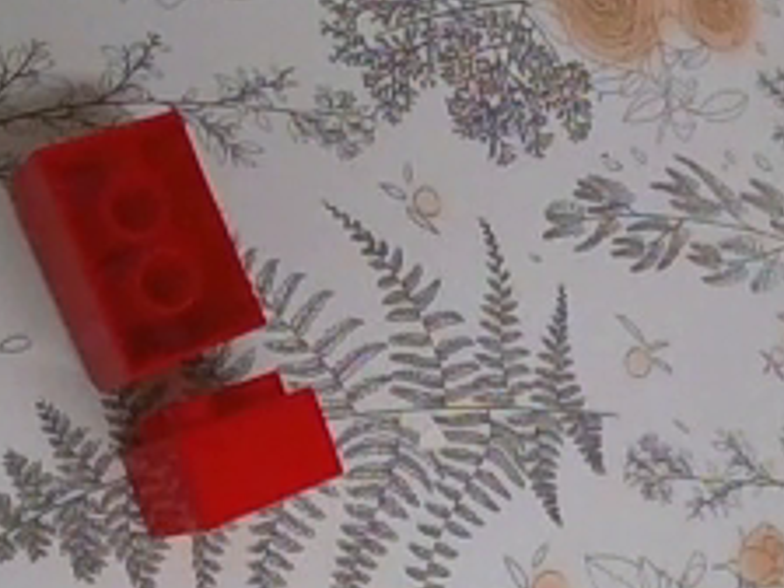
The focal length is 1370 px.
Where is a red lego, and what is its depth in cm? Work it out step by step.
Position in the image: (138, 253)
Opposite edges: (87, 137), (181, 360)
Span in pixels = √((181 - 87)² + (360 - 137)²) = 242 px
Real span ≈ 4.7 cm
Distance = focal length · real span / span in pixels = 1370 · 4.7 / 242 = 26.6 cm
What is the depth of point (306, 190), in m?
0.32
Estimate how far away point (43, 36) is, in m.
0.29
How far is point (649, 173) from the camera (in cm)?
37.8
